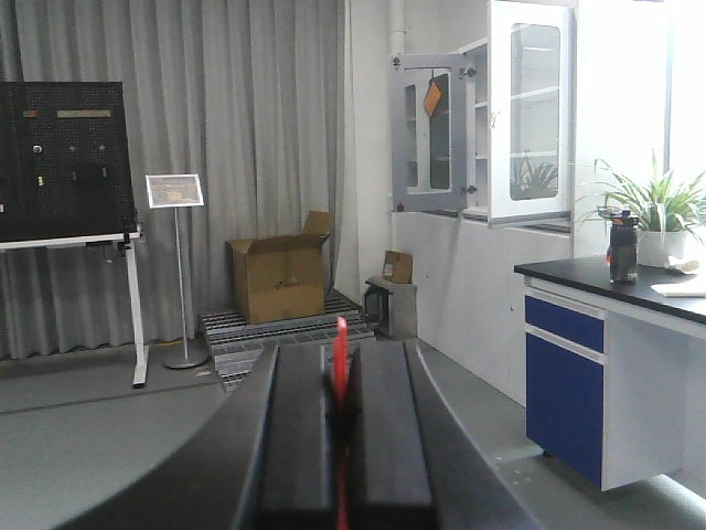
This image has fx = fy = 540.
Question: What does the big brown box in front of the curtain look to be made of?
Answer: Cardboard

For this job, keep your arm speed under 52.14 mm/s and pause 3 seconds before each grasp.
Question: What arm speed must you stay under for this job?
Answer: 52.14 mm/s

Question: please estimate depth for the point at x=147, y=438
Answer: Close to 2.39 meters.

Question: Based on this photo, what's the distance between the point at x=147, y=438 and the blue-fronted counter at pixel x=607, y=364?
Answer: Looks like 1.87 meters.

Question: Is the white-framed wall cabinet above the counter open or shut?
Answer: The wall cabinet is open, with its doors swung out.

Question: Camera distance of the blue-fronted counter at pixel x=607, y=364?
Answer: The camera is 1.71 meters from the blue-fronted counter at pixel x=607, y=364.

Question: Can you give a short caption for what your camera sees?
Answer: Workroom with grey curtains, pegboard and a counter

